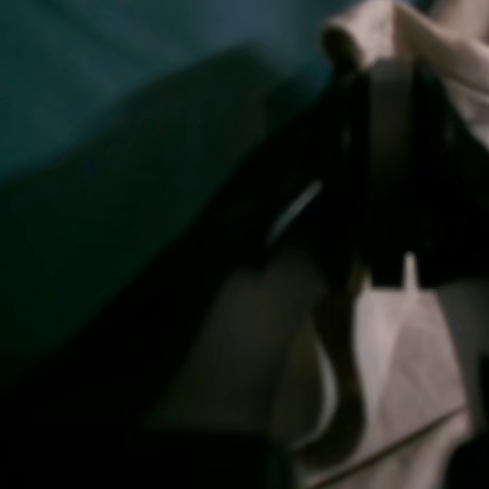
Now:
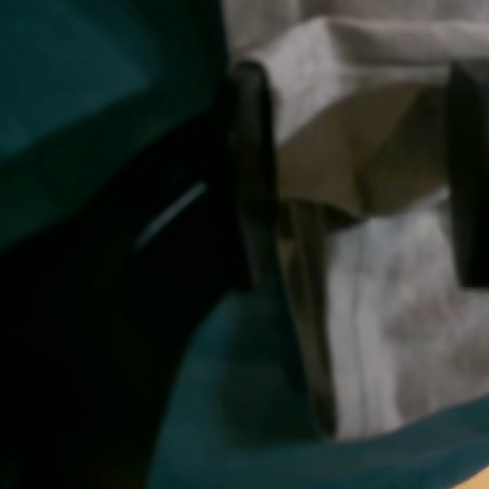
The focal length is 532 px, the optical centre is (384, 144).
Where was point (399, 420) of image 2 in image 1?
out of view
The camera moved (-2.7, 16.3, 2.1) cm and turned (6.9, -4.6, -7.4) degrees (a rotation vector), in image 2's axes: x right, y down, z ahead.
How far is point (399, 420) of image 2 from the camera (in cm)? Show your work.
Same point in image 1: out of view, so can't triangulate
Estimated depth ≈ 15.8 cm
